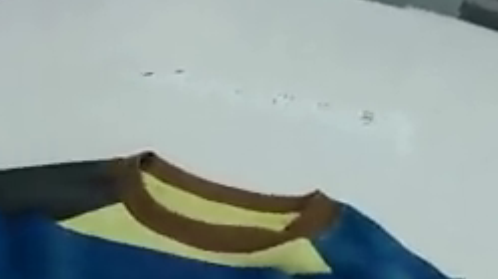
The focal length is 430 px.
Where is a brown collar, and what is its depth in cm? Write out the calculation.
Pixel: (316, 209)
Edge pixels: (120, 187), (317, 234)
Size in pixels = sqrt((317 - 120)^2 + (234 - 187)^2) = 203 px
Actual size ≈ 13.2 cm
Distance = focal length * actual size / size in pixels = 430 * 13.2 / 203 = 28.0 cm
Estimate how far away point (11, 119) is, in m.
0.34
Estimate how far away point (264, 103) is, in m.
0.40
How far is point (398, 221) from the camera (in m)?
0.28
